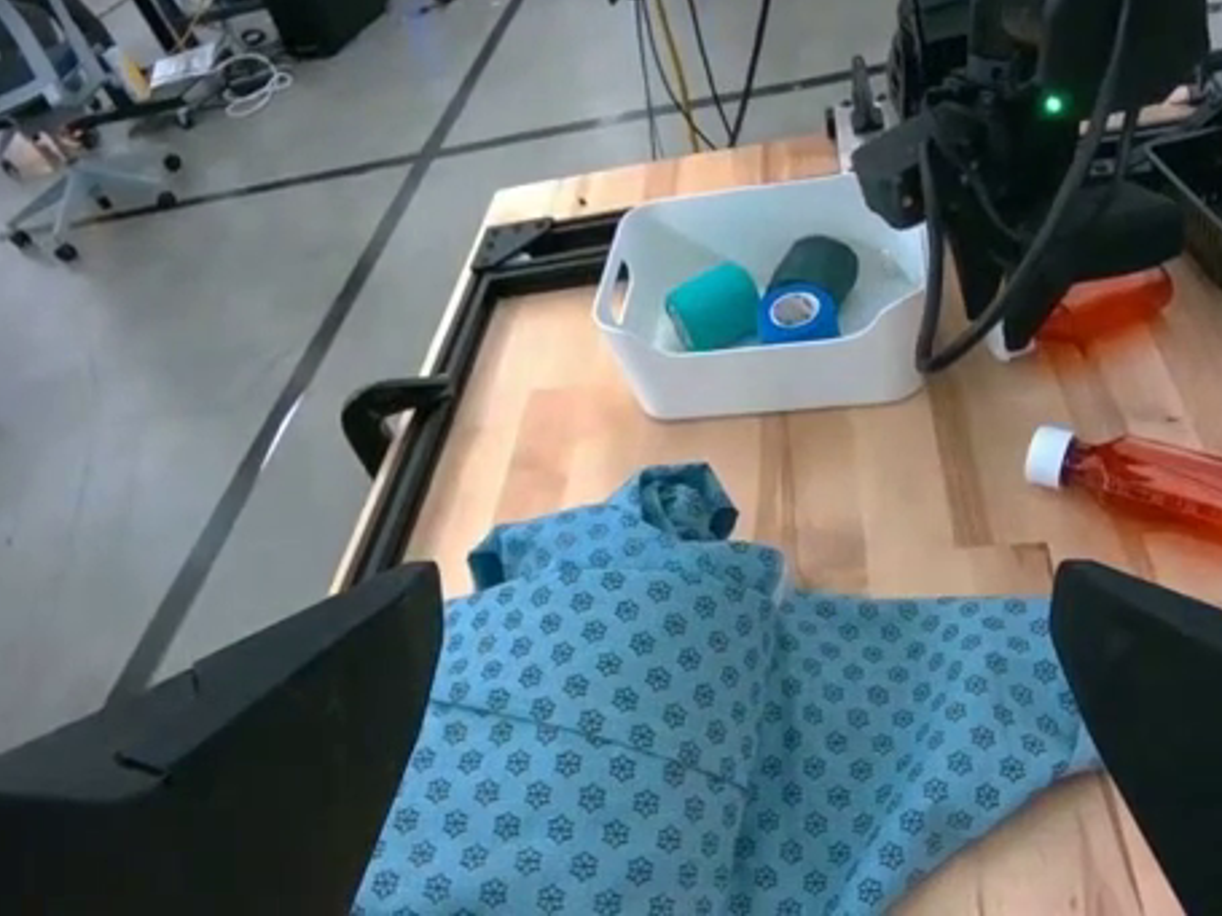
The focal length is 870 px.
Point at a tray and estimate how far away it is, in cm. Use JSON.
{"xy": [766, 380], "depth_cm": 50.9}
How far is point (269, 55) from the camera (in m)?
4.023
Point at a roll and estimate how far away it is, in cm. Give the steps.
Pixel: (710, 304)
Endpoints: (674, 332), (758, 290)
Size in the image = sqrt((758 - 674)^2 + (332 - 290)^2) = 94 px
Actual size: about 6.0 cm
Distance from the camera = focal length * actual size / size in the image = 870 * 6.0 / 94 = 55.5 cm
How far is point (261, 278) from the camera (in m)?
2.675
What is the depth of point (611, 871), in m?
0.307
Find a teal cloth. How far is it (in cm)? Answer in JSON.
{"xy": [721, 675], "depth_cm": 34.2}
